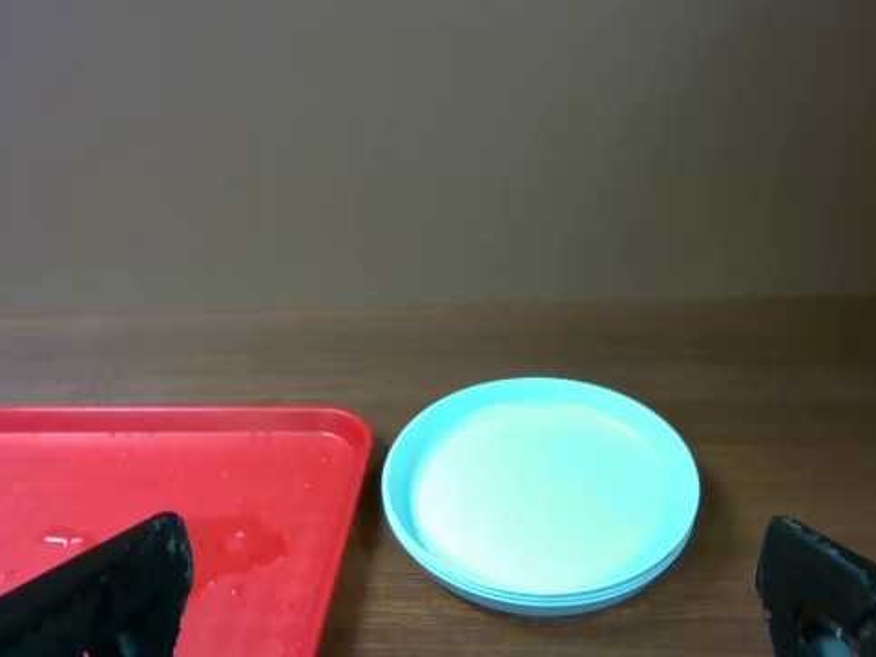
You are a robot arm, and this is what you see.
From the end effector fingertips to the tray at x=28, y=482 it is 41.9 centimetres.
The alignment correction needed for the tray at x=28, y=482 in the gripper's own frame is 29.5 centimetres left and 18.3 centimetres down.
